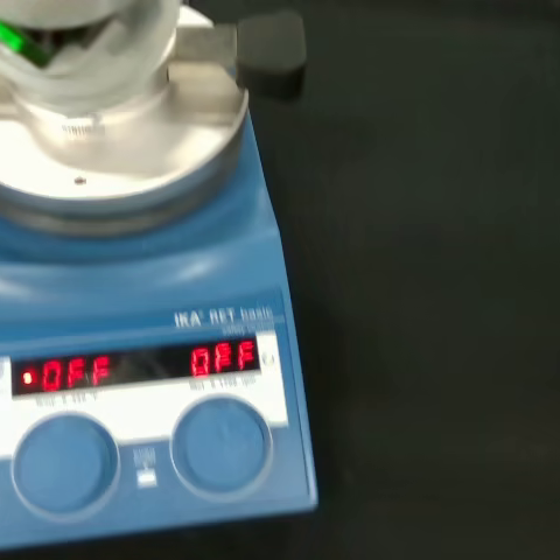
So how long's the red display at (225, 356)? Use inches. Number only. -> 4.0
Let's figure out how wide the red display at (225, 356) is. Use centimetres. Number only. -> 1.3
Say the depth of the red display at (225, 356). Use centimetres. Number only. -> 30.3
